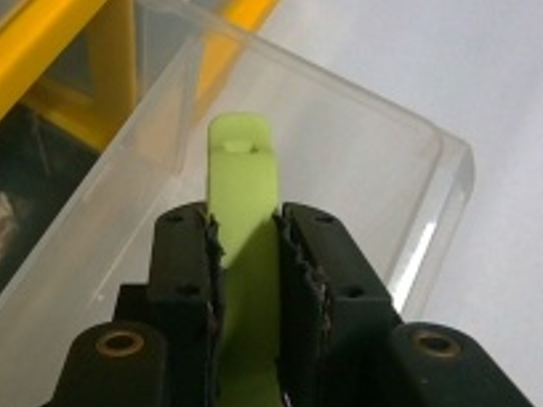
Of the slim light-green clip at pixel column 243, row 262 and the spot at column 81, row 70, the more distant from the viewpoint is the spot at column 81, row 70.
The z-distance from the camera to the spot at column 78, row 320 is 7.8 in.
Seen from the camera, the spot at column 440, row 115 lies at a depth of 11.1 in.
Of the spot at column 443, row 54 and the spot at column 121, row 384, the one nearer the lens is the spot at column 121, row 384.
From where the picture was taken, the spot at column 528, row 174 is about 10.9 in away.
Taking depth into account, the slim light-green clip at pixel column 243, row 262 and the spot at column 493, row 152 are 8.4 in apart.
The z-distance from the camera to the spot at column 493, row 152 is 11.0 in.
